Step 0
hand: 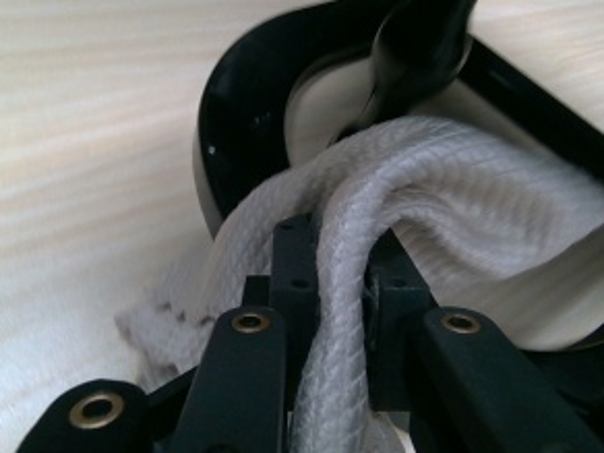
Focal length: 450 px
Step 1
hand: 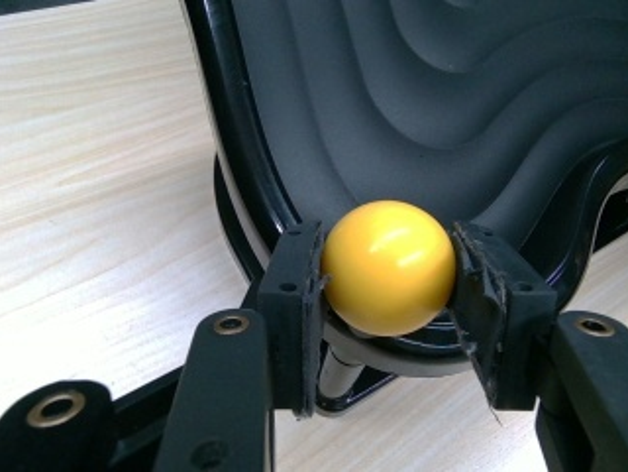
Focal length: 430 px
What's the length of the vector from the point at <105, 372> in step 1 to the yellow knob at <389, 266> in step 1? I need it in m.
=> The yellow knob at <389, 266> in step 1 lies at a distance from the point at <105, 372> in step 1 of about 0.180 m.
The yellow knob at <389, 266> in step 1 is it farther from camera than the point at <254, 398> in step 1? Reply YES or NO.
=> YES
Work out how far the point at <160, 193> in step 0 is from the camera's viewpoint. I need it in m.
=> From where the picture was taken, the point at <160, 193> in step 0 is about 0.181 m away.
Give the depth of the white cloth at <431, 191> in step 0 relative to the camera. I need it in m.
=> Measured from the camera, the white cloth at <431, 191> in step 0 is 0.126 m away.
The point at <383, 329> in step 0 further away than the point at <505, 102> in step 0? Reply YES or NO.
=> NO
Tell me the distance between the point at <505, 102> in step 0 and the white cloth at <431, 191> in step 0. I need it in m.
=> A straight line from the point at <505, 102> in step 0 to the white cloth at <431, 191> in step 0 would be 0.187 m long.
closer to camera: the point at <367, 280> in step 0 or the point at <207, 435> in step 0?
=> Between the point at <367, 280> in step 0 and the point at <207, 435> in step 0, the one that comes first in depth is the point at <207, 435> in step 0.
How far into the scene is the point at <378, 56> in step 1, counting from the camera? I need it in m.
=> The z-distance from the camera to the point at <378, 56> in step 1 is 0.165 m.
